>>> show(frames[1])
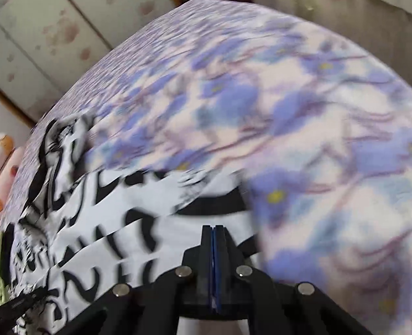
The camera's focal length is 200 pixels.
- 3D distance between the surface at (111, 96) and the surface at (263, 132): 393 mm.
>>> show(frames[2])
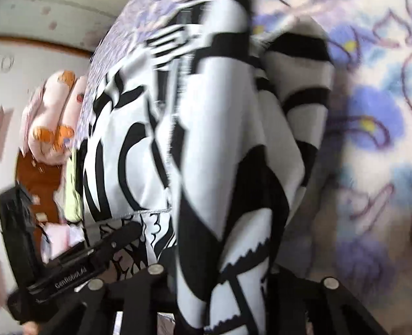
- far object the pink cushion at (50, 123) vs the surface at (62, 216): The surface at (62, 216).
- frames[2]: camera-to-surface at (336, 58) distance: 108 mm.
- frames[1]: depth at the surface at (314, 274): 95 mm.
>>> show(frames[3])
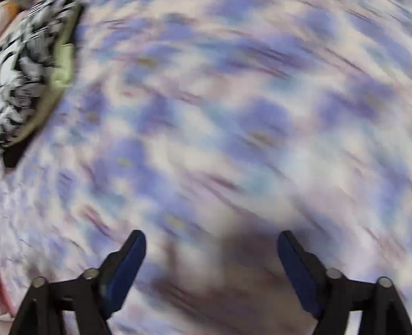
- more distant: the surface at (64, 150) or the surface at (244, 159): The surface at (64, 150).
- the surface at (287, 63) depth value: 150 mm.
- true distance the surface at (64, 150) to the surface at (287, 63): 282 mm.
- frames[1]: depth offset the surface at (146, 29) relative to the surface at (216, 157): 613 mm.
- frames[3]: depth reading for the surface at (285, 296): 135 mm.
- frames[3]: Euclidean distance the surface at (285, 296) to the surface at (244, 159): 123 mm.
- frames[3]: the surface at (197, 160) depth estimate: 167 mm.
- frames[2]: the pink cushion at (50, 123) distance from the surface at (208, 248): 1431 mm.
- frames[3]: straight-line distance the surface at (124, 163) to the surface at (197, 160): 77 mm.
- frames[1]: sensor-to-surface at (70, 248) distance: 197 mm.
